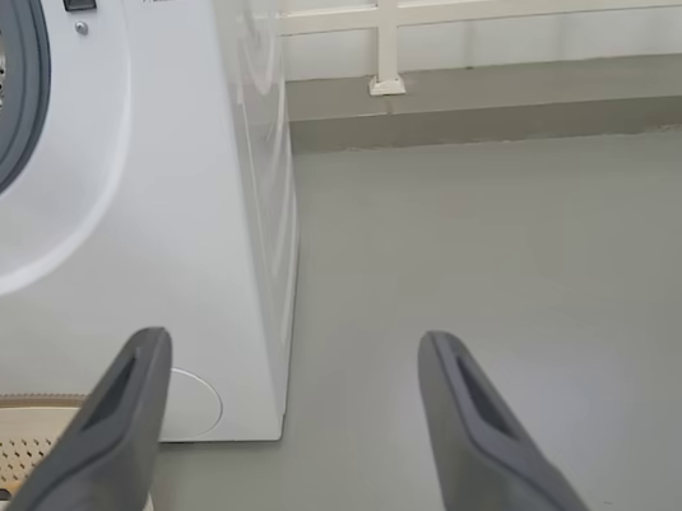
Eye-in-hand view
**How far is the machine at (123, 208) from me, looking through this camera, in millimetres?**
It's about 459 mm away.

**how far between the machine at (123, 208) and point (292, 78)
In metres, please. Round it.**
They're about 0.89 m apart.

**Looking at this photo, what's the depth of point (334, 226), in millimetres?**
973 mm, roughly.

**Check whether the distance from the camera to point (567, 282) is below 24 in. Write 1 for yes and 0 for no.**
0

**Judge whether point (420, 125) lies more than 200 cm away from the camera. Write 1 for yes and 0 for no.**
0

